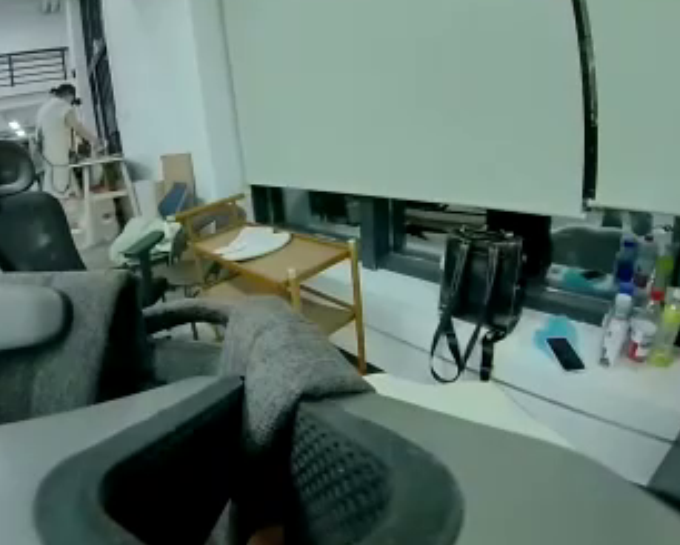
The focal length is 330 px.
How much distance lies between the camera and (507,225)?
1.226 metres

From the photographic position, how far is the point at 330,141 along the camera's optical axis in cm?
136.6

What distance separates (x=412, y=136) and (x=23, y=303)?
1.188 meters

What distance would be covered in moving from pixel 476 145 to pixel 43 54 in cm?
763.7

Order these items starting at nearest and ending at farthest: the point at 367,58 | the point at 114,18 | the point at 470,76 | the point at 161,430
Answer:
the point at 161,430
the point at 470,76
the point at 367,58
the point at 114,18

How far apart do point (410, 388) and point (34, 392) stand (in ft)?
2.606

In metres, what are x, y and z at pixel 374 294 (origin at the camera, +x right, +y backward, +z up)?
(0.134, -1.342, -0.087)

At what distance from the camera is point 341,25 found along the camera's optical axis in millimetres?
1088

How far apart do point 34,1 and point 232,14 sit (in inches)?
262.82

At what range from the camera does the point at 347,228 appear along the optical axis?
80.92 inches

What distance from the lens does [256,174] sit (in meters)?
1.811

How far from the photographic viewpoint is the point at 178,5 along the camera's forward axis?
1406 millimetres

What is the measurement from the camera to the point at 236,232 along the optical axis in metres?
1.255

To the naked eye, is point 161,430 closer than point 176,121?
Yes

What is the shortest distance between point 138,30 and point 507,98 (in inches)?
103.32

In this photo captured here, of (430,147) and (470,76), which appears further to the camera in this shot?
(430,147)

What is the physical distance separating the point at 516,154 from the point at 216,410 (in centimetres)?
106.0

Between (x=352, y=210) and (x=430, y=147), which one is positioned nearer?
(x=430, y=147)

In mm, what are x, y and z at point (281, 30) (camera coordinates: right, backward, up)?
(-228, -1276, 1101)

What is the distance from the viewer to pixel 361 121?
1221mm

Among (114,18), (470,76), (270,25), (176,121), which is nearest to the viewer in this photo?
(470,76)

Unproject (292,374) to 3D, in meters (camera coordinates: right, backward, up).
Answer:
(-0.013, -0.100, -0.030)

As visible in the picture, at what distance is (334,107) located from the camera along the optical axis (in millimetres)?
1277
